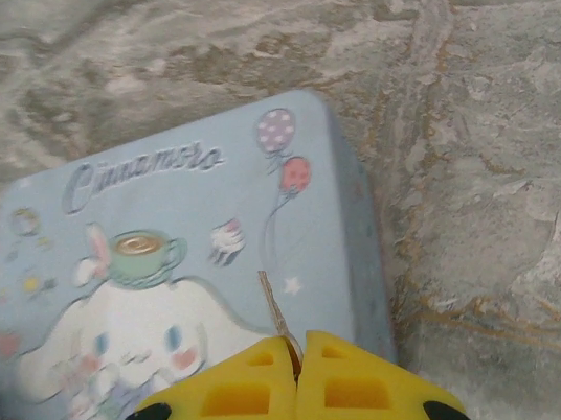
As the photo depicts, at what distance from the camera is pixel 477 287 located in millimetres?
177

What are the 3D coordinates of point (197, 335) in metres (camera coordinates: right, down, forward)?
(-0.029, 0.044, 0.143)

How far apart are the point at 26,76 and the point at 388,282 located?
1.154 ft

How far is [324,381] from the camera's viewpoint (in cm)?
7.1

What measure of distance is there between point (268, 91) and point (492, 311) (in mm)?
168

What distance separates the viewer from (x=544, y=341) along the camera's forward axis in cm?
16.2

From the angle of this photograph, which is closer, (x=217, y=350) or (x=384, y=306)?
(x=217, y=350)

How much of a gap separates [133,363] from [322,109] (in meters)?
0.115

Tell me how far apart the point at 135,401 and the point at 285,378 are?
0.331 ft

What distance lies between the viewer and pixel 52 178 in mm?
191

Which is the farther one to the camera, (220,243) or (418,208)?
(418,208)

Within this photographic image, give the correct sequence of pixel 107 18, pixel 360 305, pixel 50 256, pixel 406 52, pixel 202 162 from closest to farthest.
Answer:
1. pixel 360 305
2. pixel 202 162
3. pixel 50 256
4. pixel 406 52
5. pixel 107 18

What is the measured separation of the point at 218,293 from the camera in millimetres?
143

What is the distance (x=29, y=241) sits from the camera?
0.188m

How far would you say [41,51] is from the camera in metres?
0.356

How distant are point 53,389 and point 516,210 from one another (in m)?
0.208

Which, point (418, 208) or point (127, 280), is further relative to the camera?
point (418, 208)

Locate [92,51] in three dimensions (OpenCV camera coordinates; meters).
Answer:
(-0.150, -0.127, 0.326)

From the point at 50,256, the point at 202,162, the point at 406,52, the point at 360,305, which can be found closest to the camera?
the point at 360,305

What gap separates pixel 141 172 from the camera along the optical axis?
16.9cm

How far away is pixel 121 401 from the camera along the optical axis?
15.1 cm

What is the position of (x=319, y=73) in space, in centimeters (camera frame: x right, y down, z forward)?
(2.3, -7.9, 23.4)

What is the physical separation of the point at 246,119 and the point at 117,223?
0.223 feet
